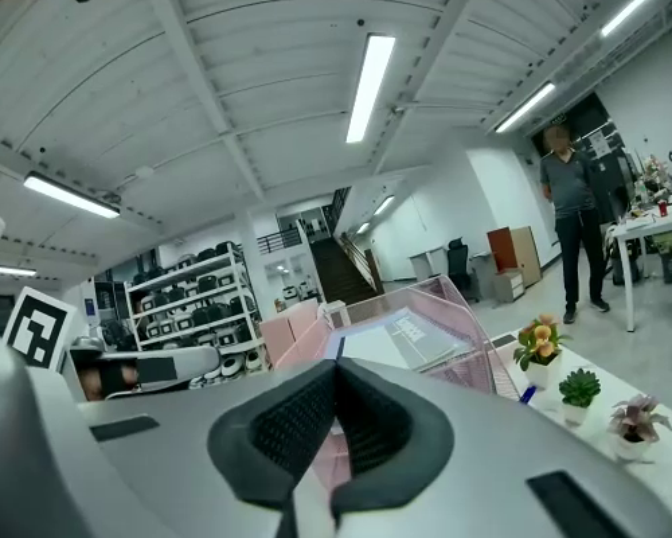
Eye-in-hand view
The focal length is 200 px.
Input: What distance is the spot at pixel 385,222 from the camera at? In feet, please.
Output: 18.2 feet
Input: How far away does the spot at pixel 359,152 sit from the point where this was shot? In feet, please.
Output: 9.7 feet
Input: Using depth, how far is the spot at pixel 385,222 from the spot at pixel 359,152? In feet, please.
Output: 9.3 feet
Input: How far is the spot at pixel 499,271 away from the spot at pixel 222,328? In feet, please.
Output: 14.1 feet
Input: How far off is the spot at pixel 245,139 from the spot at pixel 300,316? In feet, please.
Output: 7.9 feet
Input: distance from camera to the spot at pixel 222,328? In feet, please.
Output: 8.9 feet
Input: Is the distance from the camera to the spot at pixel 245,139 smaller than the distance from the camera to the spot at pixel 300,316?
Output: No
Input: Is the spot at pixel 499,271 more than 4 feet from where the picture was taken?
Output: Yes
